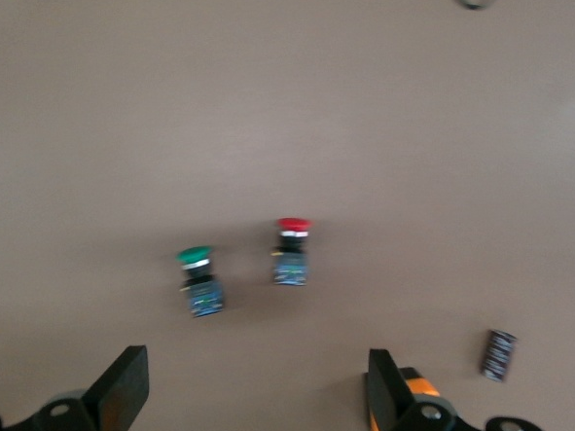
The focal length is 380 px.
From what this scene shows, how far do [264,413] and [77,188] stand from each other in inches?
14.52

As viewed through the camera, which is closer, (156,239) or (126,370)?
(126,370)

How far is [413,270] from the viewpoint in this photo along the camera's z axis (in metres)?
0.49

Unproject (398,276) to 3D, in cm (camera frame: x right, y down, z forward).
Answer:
(14.5, 8.0, 49.0)

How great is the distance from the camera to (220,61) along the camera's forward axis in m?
0.45

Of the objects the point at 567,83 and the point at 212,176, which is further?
the point at 567,83

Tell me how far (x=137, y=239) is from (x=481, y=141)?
0.45m

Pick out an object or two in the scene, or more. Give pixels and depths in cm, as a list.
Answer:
- green button [199,280]: 44.2 cm
- red button [291,252]: 44.5 cm

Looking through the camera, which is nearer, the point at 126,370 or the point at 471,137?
the point at 126,370

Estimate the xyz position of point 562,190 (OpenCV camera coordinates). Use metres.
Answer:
(0.369, -0.034, 0.502)

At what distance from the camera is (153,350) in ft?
1.53

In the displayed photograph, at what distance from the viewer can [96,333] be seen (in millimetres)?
459

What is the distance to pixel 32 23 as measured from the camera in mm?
422

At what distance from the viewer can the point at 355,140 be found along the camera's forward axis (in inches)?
18.44

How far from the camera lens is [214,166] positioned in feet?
1.49

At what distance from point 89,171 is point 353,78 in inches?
13.22

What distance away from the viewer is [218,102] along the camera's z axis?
1.471 ft

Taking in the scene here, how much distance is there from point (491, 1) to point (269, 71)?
292 millimetres
